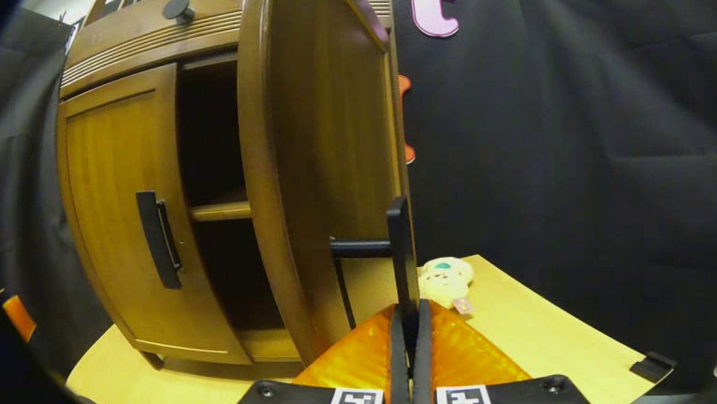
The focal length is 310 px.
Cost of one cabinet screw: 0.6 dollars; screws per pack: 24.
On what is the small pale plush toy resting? On the yellow tabletop
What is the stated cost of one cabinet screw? One cabinet screw costs 0.6 dollars.
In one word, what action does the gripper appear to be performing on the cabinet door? Opening
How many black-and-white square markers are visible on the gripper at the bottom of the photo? Two markers
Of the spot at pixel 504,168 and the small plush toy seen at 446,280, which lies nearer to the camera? The small plush toy seen at 446,280.
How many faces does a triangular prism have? A triangular prism has five faces.
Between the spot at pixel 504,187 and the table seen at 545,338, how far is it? 629 mm.
